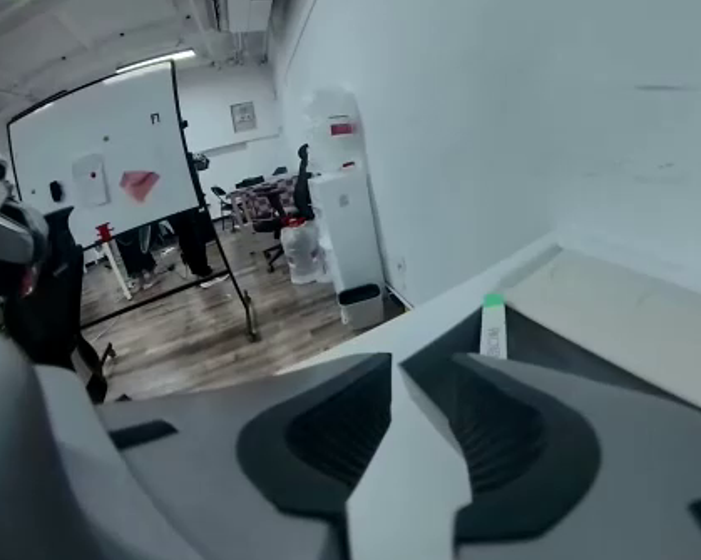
The z-distance from the camera to the point at (601, 30) is 0.15 meters.
The point at (288, 52) sits 2.14 meters from the camera.
From where the picture was taken, the point at (387, 308) is about 1.53 meters away.
The point at (273, 147) appears at a camera distance of 4.20 meters.
From the lens, the point at (253, 198) is about 2.58 meters away.
By my estimate, the point at (353, 345) is 0.33 meters from the camera.
In this image, the depth of the point at (593, 72) is roughly 0.21 meters.
